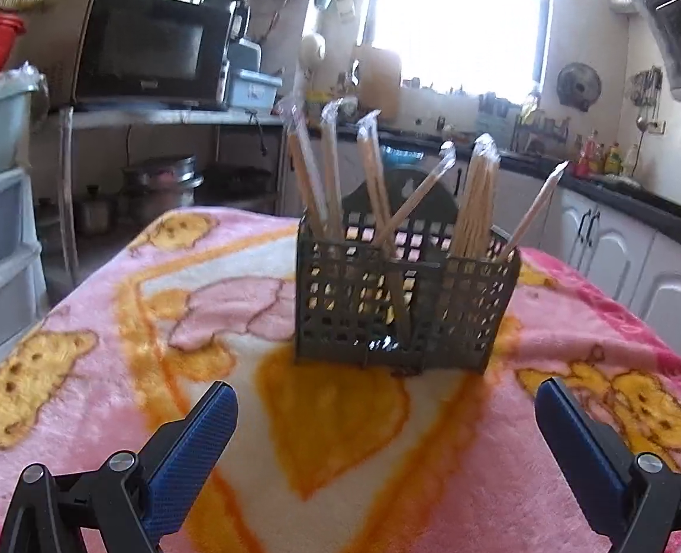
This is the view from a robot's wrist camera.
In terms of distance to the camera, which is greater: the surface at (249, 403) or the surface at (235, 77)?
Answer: the surface at (235, 77)
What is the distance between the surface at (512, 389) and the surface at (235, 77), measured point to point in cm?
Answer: 134 centimetres
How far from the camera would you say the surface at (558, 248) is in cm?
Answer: 131 centimetres
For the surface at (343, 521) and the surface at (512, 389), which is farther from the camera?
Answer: the surface at (512, 389)
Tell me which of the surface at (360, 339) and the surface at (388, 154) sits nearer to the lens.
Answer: the surface at (360, 339)
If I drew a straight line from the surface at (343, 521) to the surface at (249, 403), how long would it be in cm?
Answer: 11 centimetres
